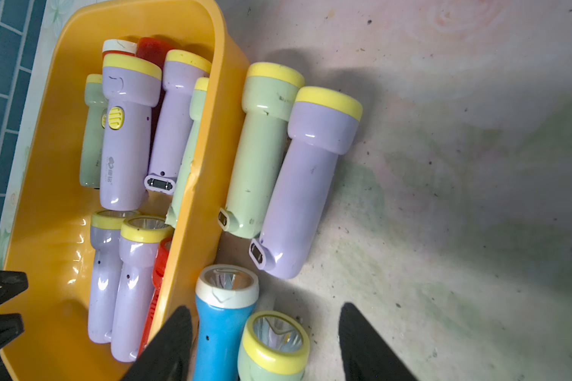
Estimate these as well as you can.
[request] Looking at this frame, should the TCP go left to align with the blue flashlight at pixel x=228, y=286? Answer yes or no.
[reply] Yes
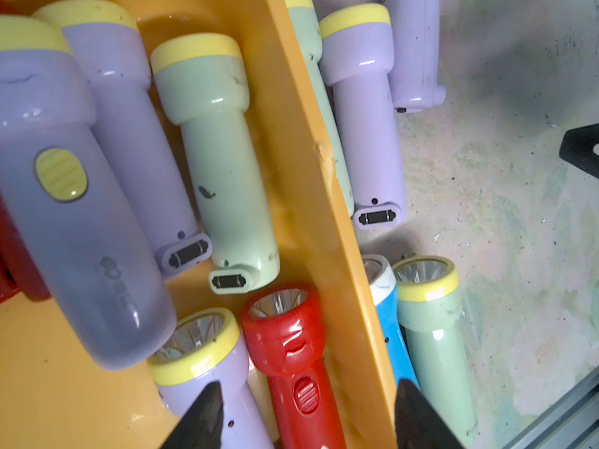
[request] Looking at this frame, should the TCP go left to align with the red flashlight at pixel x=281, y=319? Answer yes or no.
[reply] Yes
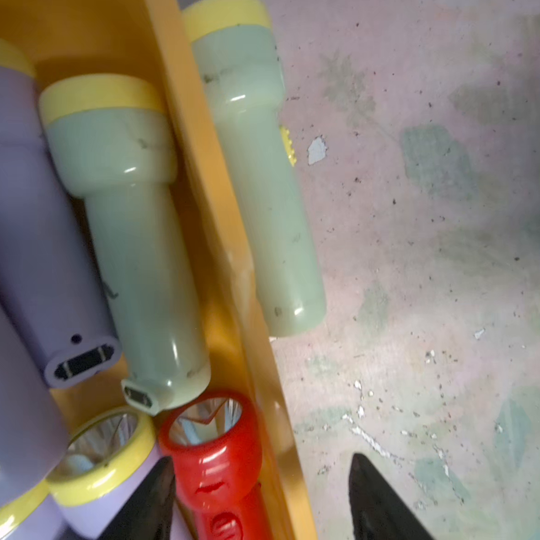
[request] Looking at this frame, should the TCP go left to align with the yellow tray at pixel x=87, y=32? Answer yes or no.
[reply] Yes
